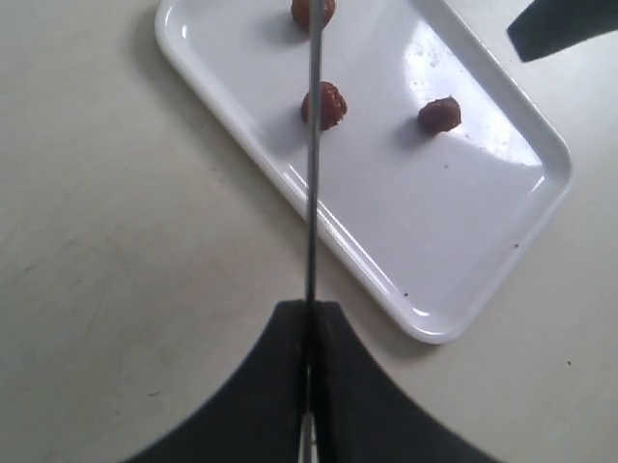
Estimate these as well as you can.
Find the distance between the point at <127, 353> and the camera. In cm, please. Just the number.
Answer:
23.1
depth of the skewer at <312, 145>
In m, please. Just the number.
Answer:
0.285
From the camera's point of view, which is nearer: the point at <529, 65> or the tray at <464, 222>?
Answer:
tray at <464, 222>
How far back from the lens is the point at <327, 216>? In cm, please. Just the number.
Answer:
28.0
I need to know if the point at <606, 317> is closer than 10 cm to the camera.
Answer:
Nope.
